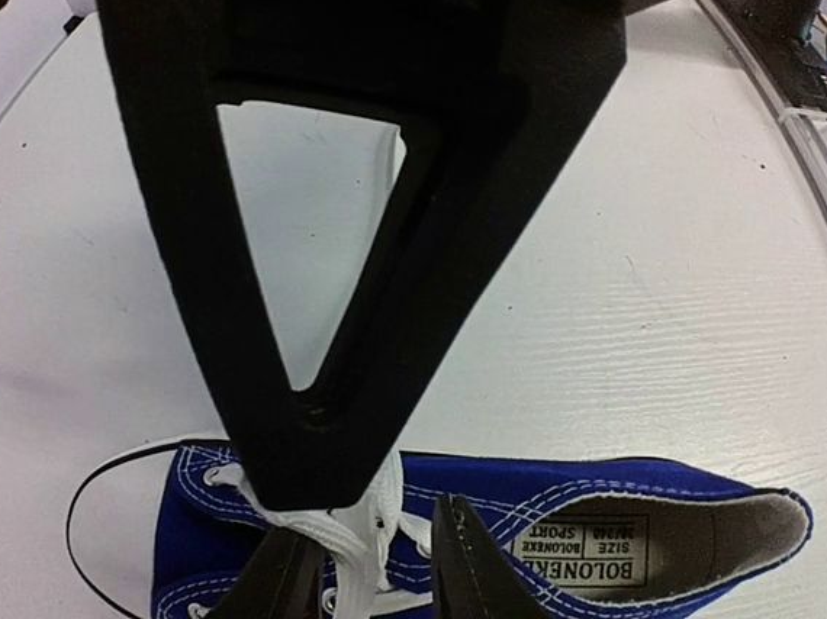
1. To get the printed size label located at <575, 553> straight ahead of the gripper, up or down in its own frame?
Down
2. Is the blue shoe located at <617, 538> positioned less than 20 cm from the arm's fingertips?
Yep
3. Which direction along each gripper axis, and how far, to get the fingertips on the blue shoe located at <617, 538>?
8.2 cm to the right, then 6.2 cm down, then 2.4 cm forward
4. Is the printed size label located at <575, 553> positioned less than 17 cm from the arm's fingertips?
Yep
